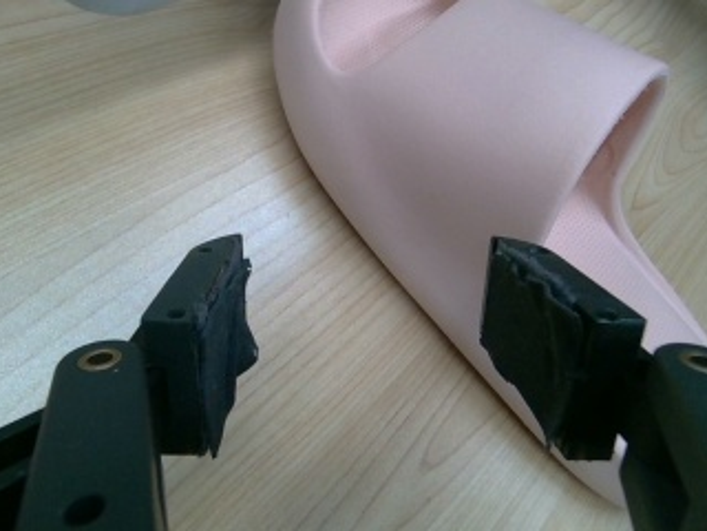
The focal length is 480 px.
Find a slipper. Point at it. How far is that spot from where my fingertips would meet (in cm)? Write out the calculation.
Where the fingertips would meet: at (359, 297), depth ~ 11.4 cm
Slipper: at (469, 107), depth ~ 15.2 cm
Forward = object depth - fingertip depth = 15.2 - 11.4 = 3.8 cm
Right of the fingertips ~ 3.8 cm
Down from the fingertips ~ -5.8 cm
Distance = sqrt(forward**2 + right**2 + down**2) = sqrt(3.8**2 + 3.8**2 + (-5.8)**2) = 7.9 cm
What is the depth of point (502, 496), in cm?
17.1
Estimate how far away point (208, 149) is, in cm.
18.1
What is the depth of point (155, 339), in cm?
7.2
